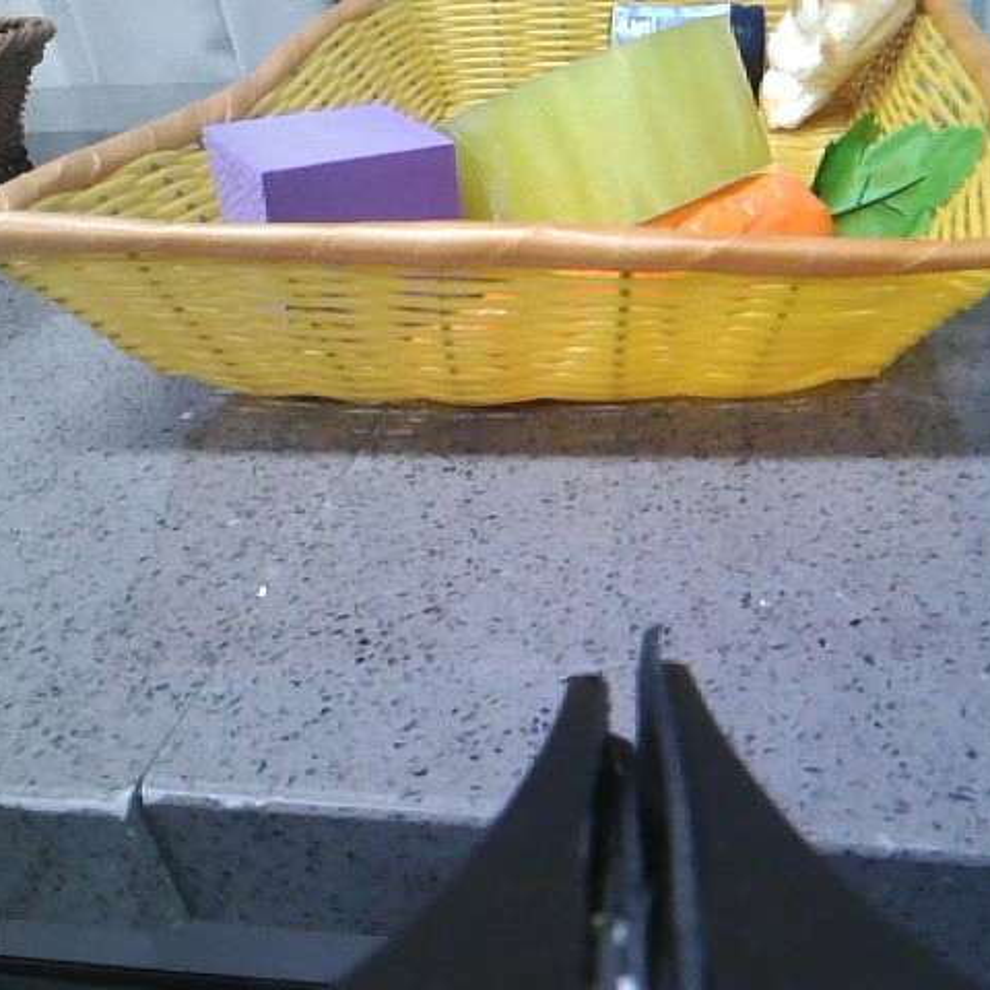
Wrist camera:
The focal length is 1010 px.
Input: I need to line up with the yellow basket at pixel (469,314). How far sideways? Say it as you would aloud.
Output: forty-two millimetres to the left
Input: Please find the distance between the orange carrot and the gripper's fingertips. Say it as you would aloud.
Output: two hundred thirty-three millimetres
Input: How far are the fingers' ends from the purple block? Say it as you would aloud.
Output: two hundred sixteen millimetres
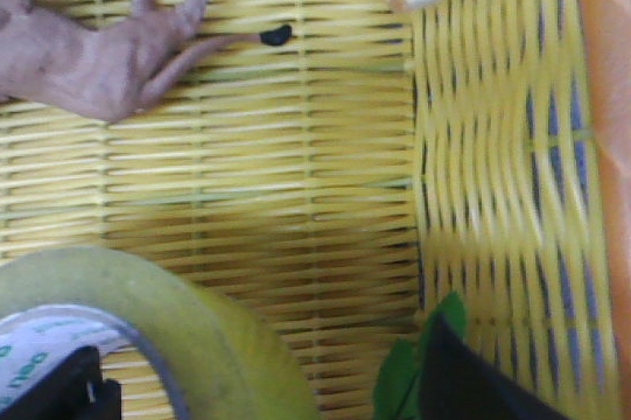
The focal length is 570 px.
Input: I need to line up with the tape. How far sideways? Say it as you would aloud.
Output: seven millimetres to the left
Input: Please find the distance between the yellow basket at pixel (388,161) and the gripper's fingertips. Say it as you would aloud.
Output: one hundred twelve millimetres
